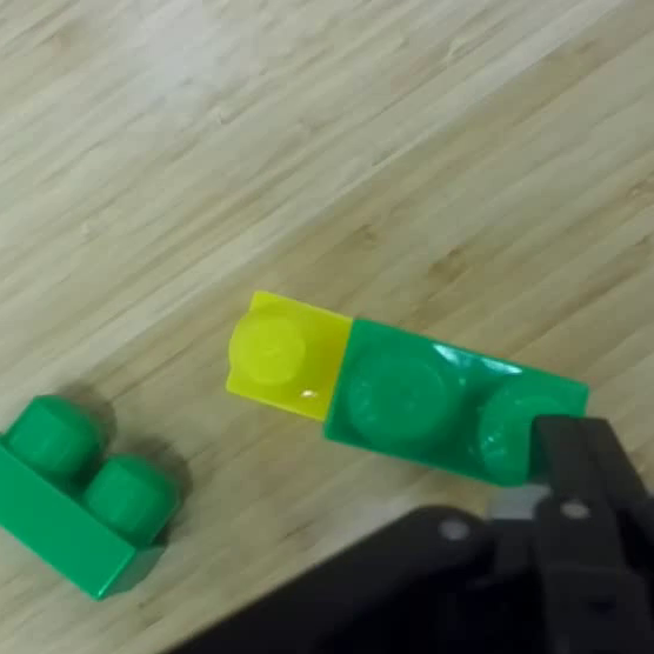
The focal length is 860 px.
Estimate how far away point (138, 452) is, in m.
0.290
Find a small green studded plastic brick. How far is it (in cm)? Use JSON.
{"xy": [85, 509], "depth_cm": 26.1}
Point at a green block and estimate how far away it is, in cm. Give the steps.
Pixel: (435, 404)
Endpoints: (440, 467), (472, 352)
Size in the image = sqrt((472 - 440)^2 + (467 - 352)^2) = 119 px
Actual size: about 3.0 cm
Depth = focal length * actual size / size in the image = 860 * 3.0 / 119 = 21.7 cm
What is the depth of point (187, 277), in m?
0.292
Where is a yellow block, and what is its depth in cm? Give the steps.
Pixel: (289, 335)
Endpoints: (269, 405), (301, 303)
Size in the image = sqrt((301 - 269)^2 + (405 - 303)^2) = 107 px
Actual size: about 3.0 cm
Depth = focal length * actual size / size in the image = 860 * 3.0 / 107 = 24.1 cm
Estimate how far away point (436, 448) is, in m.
0.214
